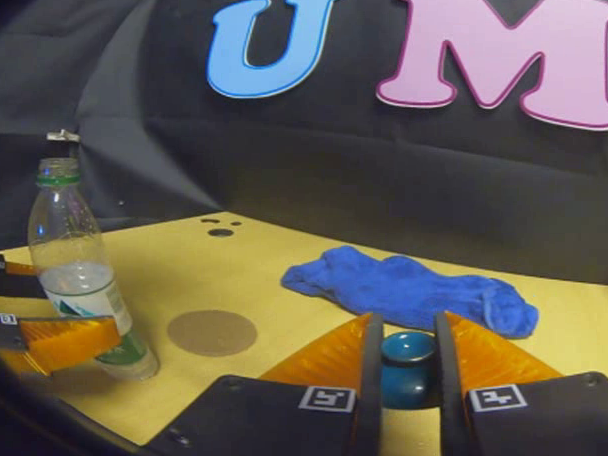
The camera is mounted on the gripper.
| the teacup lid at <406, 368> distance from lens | 103 millimetres. |
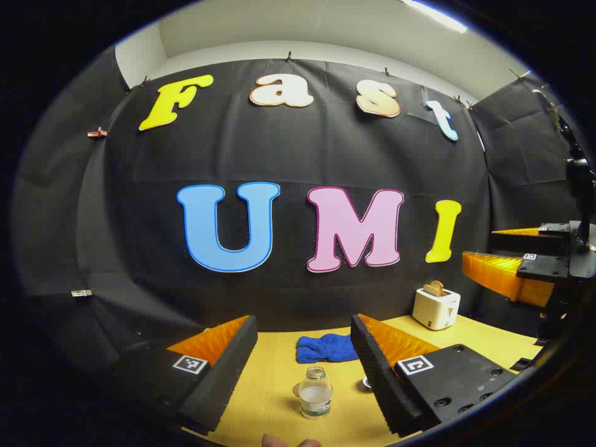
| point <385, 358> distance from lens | 72 millimetres. |
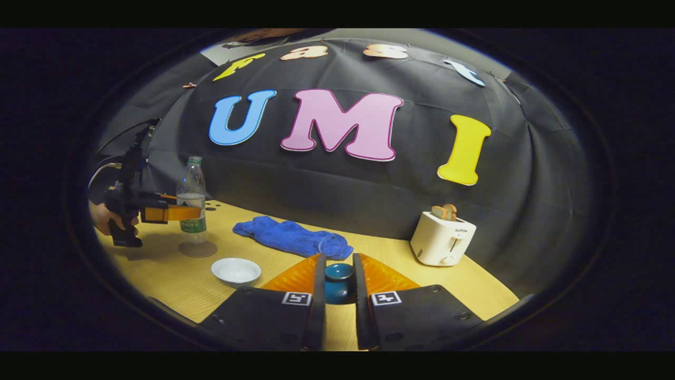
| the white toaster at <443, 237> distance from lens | 341 millimetres. |
